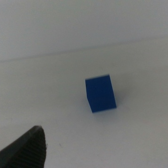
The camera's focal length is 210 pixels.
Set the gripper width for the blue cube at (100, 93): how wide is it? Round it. Around 0.05 metres
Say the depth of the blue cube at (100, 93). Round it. Around 0.38 metres
